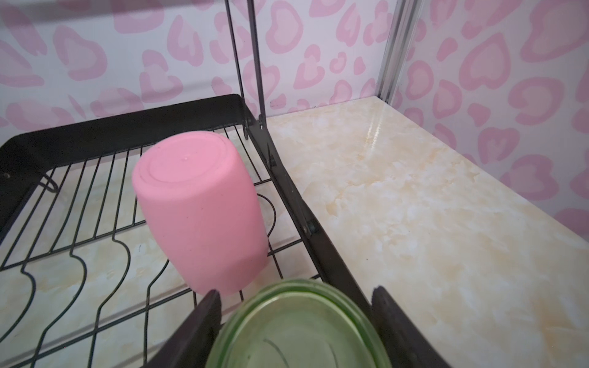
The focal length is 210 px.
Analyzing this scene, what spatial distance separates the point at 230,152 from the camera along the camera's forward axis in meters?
0.13

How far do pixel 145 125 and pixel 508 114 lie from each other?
1.783 feet

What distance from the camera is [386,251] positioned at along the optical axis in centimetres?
21.9

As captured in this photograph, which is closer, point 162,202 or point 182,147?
point 162,202

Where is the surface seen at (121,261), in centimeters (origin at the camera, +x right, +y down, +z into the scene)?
(-17.1, 7.1, 20.5)

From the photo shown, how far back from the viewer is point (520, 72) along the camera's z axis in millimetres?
291

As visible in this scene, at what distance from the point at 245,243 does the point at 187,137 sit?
7.8cm

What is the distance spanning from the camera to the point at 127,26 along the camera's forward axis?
297mm

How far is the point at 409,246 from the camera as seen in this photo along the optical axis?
0.22 meters

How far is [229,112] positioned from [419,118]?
1.324 ft

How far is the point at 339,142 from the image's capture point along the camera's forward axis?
355 mm

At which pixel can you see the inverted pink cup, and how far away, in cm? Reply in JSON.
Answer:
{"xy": [197, 216], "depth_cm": 11.1}

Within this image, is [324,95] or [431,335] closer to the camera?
[431,335]

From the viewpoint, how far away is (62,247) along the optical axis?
0.21m

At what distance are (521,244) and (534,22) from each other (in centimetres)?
27.2

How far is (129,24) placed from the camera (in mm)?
297

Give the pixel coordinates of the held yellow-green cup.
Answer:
[299,331]

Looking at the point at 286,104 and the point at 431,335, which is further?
the point at 286,104

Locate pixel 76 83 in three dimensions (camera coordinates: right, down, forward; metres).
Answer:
(-0.331, -0.146, 0.315)
